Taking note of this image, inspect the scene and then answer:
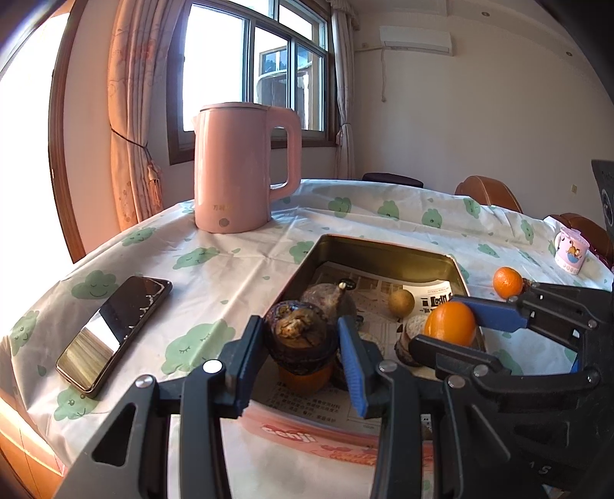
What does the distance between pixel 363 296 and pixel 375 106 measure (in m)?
2.63

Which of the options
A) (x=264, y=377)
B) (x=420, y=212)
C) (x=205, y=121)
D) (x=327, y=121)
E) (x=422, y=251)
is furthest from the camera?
(x=327, y=121)

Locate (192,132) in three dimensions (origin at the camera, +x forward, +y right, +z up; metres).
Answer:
(0.974, -0.549, 0.666)

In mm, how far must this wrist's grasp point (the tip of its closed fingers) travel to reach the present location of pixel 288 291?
45

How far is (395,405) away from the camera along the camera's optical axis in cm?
5.8

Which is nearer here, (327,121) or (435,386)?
(435,386)

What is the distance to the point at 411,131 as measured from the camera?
200.0cm

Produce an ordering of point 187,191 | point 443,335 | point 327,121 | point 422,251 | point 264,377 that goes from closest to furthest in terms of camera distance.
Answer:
point 443,335, point 264,377, point 422,251, point 187,191, point 327,121

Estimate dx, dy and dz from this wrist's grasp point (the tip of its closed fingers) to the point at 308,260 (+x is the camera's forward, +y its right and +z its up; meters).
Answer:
(0.086, 0.008, 0.036)

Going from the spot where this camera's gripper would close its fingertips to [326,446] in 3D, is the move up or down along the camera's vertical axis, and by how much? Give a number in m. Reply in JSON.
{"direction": "down", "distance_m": 0.054}

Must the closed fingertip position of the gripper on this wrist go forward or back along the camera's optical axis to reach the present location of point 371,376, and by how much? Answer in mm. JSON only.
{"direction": "back", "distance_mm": 57}

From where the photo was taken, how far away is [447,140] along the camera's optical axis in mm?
1840

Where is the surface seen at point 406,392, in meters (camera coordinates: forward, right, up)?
(0.062, 0.035, -0.042)

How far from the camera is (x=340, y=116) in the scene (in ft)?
6.61

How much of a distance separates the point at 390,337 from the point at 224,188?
31.2cm

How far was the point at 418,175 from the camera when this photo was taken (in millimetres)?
2177

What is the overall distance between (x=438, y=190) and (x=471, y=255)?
2.31 metres

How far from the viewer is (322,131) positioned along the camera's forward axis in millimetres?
2065

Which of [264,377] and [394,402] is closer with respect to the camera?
[394,402]

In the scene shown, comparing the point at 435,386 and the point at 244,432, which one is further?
the point at 244,432

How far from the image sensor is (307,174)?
193.1 centimetres

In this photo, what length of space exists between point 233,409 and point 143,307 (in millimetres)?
187

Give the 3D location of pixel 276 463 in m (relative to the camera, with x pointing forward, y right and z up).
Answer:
(0.095, -0.013, -0.113)

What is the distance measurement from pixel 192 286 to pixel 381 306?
0.20m

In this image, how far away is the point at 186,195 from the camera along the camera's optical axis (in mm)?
1028

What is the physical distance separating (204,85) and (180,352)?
4.494ft

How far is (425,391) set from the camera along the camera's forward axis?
66mm
